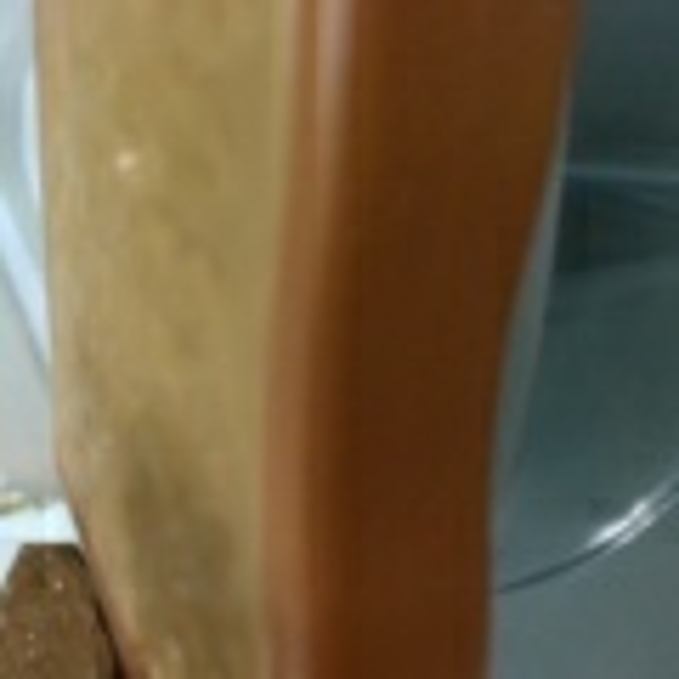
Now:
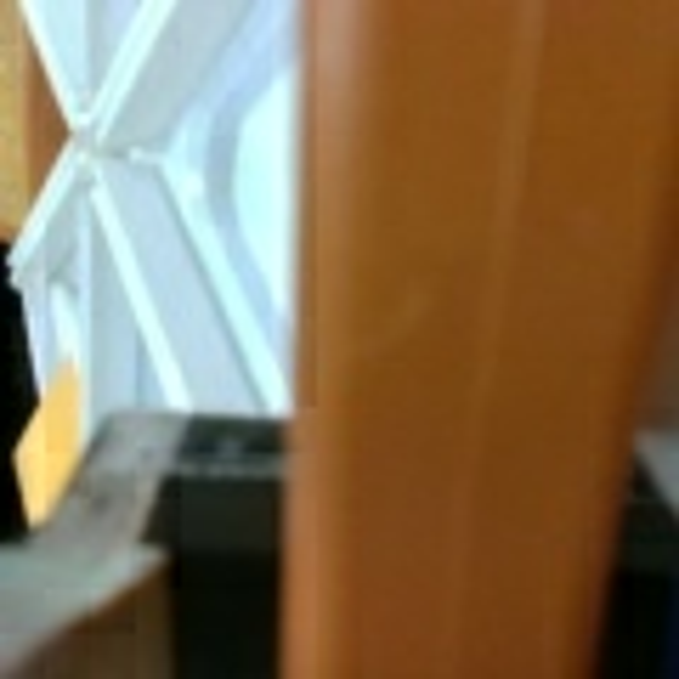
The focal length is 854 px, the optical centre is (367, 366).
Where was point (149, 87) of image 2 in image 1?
out of view
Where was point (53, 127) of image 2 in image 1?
out of view
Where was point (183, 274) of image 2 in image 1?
out of view
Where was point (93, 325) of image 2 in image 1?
out of view
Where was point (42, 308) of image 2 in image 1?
out of view
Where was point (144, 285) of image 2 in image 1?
out of view
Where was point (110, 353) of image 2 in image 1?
out of view
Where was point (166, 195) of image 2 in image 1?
out of view
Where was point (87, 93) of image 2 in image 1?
out of view
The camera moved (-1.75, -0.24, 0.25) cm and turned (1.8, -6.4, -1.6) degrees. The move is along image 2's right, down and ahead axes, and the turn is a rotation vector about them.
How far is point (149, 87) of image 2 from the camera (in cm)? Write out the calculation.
In image 1: out of view, so can't triangulate
Depth ≈ 14.1 cm
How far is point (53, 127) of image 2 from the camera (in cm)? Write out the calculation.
In image 1: out of view, so can't triangulate
Depth ≈ 22.4 cm
